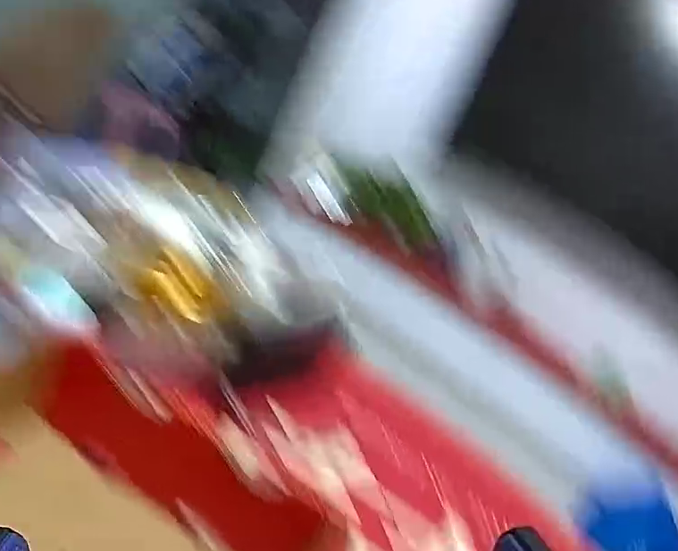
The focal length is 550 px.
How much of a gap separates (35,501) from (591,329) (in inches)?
76.80

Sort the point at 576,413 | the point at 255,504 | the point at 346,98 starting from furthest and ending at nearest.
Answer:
the point at 346,98, the point at 576,413, the point at 255,504

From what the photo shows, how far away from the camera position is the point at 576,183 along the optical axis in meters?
1.86

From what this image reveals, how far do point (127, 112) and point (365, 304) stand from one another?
1.31 metres

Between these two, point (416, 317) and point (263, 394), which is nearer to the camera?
point (263, 394)

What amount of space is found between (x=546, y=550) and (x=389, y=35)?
238.8 centimetres

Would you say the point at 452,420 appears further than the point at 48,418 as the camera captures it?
Yes

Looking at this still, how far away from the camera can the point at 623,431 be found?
1548mm

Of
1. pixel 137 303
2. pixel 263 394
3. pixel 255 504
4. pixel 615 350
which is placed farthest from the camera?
pixel 615 350

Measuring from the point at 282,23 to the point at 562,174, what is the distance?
1.31 meters

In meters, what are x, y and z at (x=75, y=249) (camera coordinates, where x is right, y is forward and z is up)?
(-0.246, 0.478, 0.031)

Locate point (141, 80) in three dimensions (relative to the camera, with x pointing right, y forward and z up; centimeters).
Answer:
(-84.2, 225.2, 90.6)

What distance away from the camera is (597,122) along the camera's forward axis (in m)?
1.80

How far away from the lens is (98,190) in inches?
22.23

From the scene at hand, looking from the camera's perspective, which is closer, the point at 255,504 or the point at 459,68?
the point at 255,504

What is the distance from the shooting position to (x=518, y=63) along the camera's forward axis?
191.9cm

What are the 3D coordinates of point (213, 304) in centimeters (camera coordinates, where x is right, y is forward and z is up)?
(-11.6, 50.3, -2.7)

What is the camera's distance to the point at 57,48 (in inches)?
59.43

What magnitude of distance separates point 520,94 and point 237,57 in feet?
4.06

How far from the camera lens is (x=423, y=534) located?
467 millimetres

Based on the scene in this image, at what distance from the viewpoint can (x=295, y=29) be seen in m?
2.21

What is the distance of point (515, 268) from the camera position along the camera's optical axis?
2.03 metres

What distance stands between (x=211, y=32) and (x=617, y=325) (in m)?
2.02
